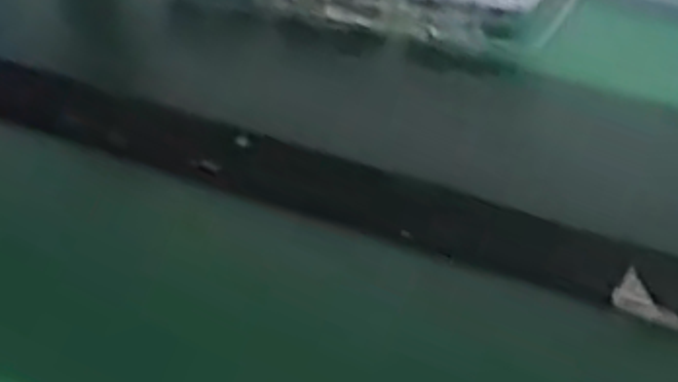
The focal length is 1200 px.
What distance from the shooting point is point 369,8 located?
75.3 cm

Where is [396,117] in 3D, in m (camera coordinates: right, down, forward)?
(0.040, -0.050, 0.827)

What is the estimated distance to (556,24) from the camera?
2.446ft

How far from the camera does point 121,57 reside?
1.084m

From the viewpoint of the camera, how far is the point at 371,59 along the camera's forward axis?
81.2cm

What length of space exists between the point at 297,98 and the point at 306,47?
0.049m

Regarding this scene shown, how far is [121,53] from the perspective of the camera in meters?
1.084

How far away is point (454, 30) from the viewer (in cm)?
73.2

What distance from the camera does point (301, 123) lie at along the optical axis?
875 mm

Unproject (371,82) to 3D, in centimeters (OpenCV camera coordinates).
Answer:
(2.2, -7.4, 82.4)

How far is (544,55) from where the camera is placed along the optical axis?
29.14 inches

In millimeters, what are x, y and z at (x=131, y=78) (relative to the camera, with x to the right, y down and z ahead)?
(-179, -98, 1064)

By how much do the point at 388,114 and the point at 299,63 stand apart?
0.236ft

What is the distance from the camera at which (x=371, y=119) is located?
840 mm

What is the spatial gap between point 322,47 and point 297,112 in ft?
0.224

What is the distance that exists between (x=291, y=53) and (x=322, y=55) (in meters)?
0.023

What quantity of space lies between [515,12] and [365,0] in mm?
94

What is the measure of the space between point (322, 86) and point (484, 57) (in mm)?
145
